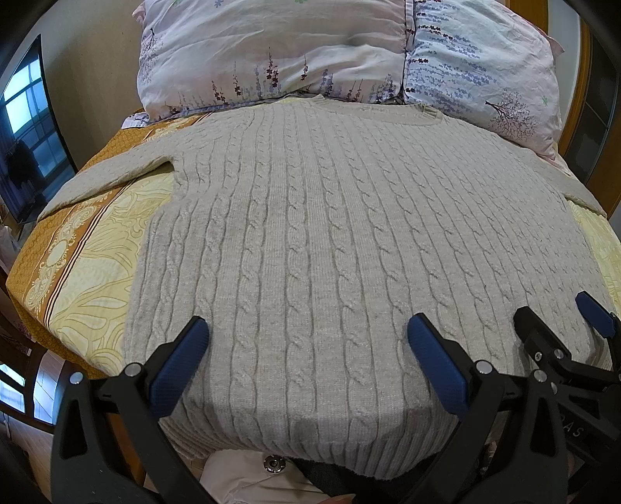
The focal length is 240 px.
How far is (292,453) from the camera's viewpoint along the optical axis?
83 mm

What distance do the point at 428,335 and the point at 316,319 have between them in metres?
0.052

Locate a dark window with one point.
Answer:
[27, 128]

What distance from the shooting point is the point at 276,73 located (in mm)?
304

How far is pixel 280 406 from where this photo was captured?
8.4 centimetres

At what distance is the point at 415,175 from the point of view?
7.48 inches

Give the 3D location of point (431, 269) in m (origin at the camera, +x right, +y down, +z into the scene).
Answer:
(0.071, 0.009, 0.126)

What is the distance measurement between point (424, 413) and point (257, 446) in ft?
0.255

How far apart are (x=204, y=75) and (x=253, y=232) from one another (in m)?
0.352

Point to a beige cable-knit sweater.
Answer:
(333, 240)

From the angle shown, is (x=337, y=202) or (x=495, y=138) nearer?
(x=337, y=202)

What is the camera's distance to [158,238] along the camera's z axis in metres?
0.129

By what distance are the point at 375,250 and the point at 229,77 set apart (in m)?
0.373

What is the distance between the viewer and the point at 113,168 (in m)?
0.225

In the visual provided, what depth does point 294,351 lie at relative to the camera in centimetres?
10.0

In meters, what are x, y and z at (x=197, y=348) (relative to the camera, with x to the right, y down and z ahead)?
(-0.049, 0.042, 0.090)

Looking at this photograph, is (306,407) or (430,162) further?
(430,162)

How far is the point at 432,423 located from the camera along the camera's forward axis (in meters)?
0.076

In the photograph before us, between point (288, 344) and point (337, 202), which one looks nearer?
point (288, 344)
